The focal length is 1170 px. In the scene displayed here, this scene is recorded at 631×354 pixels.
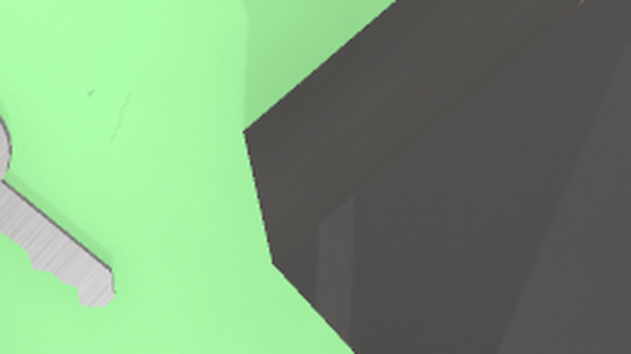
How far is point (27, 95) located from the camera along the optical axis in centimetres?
17.4

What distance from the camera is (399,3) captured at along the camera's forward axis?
0.568 feet

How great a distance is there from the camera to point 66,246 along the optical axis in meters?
0.178

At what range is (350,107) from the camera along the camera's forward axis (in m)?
0.146

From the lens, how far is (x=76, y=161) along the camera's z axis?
0.178 meters

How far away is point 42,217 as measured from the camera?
17.7 cm

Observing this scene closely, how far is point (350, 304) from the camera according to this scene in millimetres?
121

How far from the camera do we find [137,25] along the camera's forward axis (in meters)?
0.174
